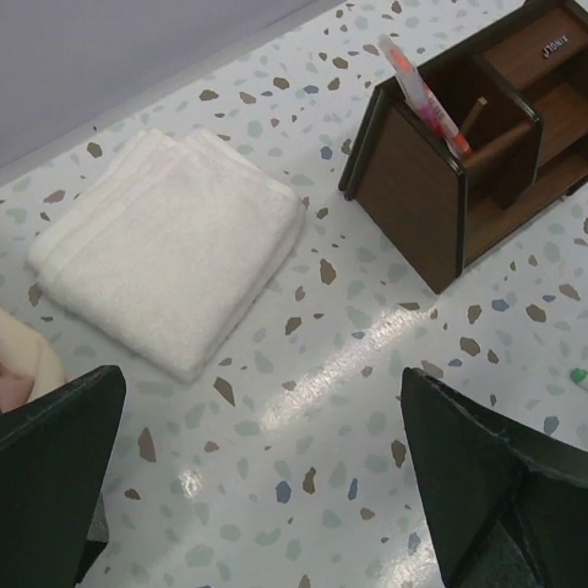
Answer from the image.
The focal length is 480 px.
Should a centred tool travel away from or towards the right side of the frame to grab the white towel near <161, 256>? Away from.
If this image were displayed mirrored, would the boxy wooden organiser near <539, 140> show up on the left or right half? Left.
